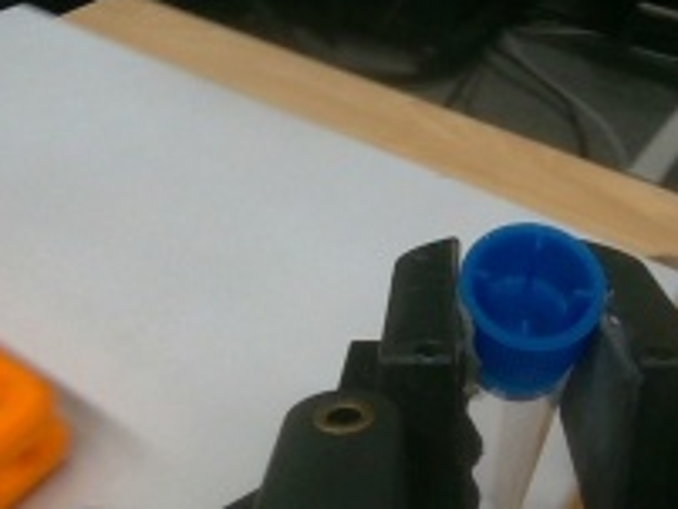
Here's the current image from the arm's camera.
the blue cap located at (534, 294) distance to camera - 88 millimetres
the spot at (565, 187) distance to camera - 475 millimetres
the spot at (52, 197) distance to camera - 446 millimetres
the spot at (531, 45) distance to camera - 1955 millimetres
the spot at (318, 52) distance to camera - 1726 millimetres
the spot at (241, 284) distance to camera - 388 millimetres
